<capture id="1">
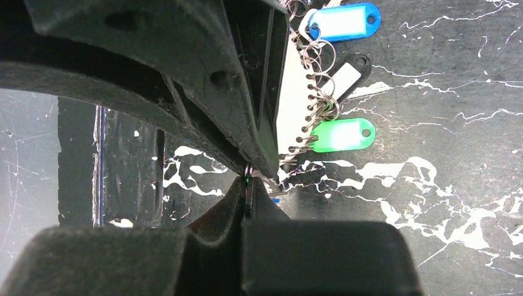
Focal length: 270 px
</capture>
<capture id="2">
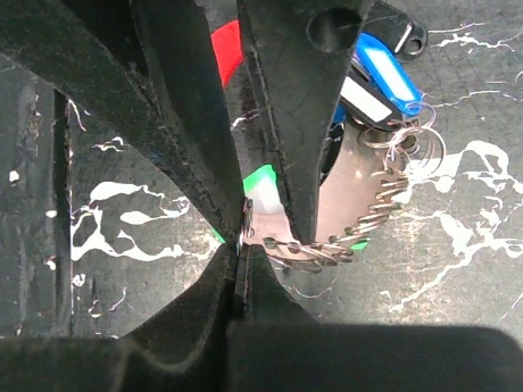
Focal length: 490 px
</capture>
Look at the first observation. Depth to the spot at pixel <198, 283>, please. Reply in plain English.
Roughly 42 millimetres.

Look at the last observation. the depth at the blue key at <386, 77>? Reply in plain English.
202 millimetres or so.

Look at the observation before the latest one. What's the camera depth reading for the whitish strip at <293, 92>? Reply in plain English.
181 millimetres, roughly.

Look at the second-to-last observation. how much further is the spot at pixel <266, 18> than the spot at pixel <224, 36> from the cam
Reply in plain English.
Approximately 40 millimetres.

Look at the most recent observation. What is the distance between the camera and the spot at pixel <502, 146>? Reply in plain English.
228 millimetres or so.

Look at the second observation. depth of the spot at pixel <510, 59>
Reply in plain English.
Roughly 230 millimetres.

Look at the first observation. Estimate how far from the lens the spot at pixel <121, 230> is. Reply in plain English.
Somewhere near 33 millimetres.

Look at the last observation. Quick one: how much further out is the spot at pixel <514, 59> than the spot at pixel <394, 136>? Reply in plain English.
Just about 32 millimetres.

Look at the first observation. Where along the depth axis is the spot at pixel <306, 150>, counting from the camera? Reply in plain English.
It's about 195 millimetres away.

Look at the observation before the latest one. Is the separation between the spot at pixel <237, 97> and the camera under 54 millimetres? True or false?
false

